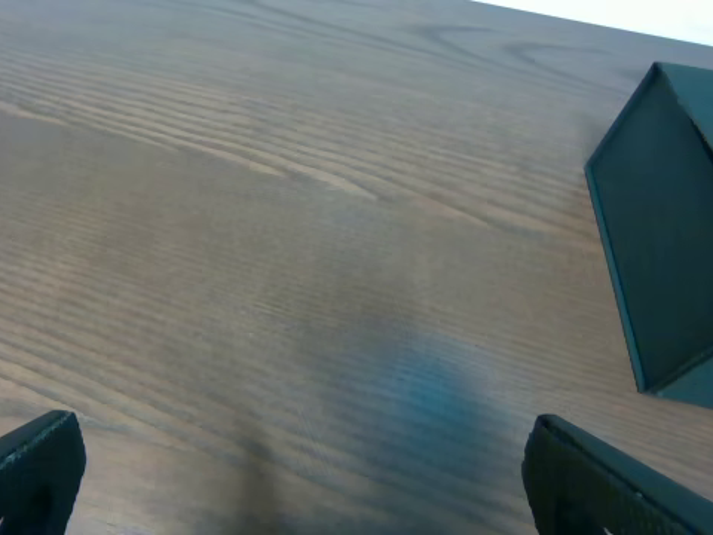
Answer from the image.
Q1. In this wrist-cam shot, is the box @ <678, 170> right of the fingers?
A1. yes

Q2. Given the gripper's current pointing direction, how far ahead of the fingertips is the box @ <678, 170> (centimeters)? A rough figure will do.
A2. Roughly 18 centimeters.

